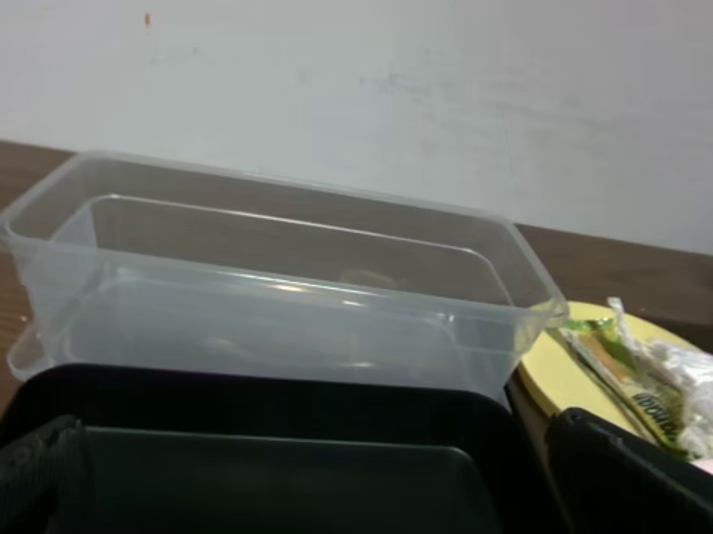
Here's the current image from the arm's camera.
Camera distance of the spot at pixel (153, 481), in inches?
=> 9.5
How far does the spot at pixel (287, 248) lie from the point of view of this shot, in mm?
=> 374
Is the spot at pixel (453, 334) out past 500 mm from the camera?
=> no
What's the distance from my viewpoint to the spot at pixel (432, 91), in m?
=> 0.554
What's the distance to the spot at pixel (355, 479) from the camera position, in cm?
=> 27.1
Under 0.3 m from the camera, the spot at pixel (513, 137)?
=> no
